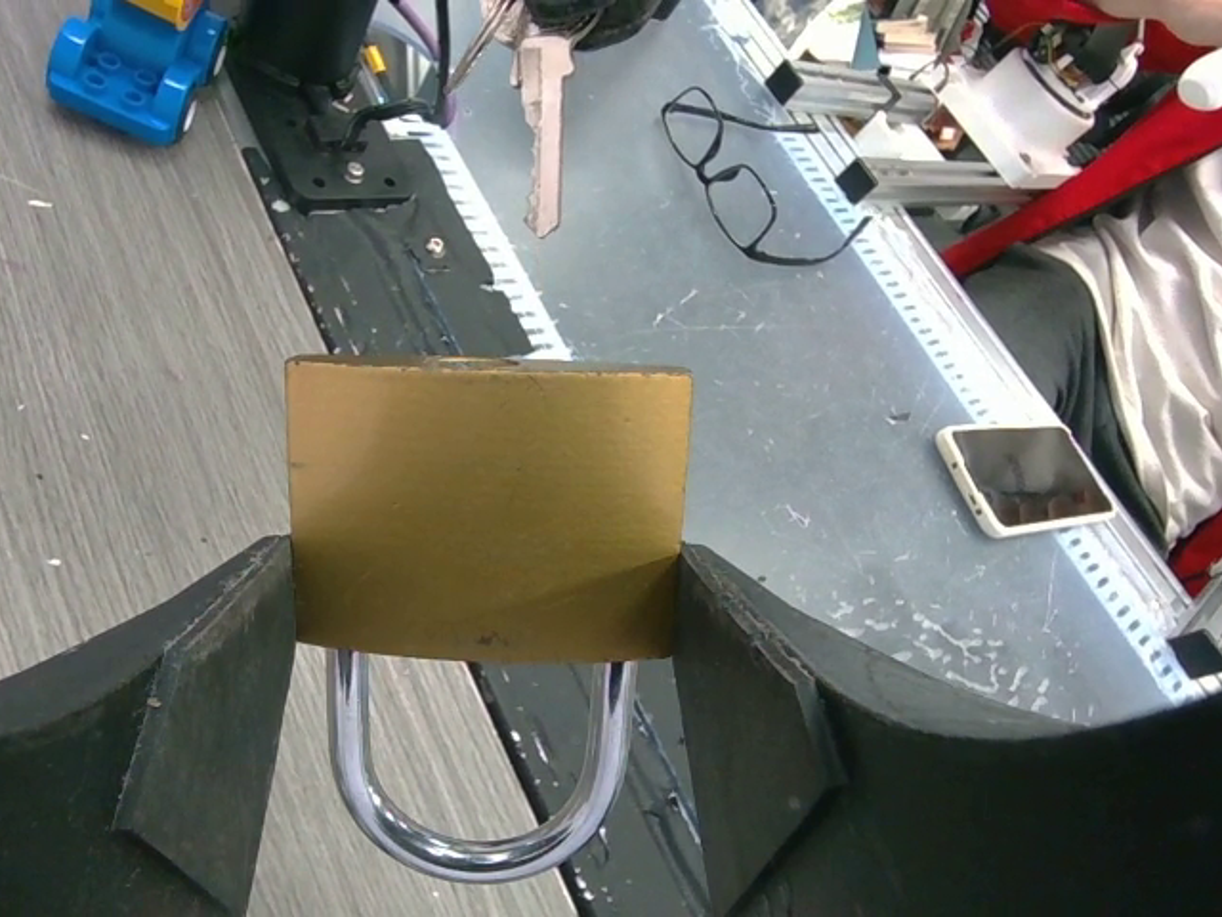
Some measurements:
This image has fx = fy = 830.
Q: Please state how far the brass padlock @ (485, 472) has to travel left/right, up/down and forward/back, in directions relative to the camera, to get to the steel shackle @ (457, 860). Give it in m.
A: left by 0.006 / down by 0.073 / forward by 0.023
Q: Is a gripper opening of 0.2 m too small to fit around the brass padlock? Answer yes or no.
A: No
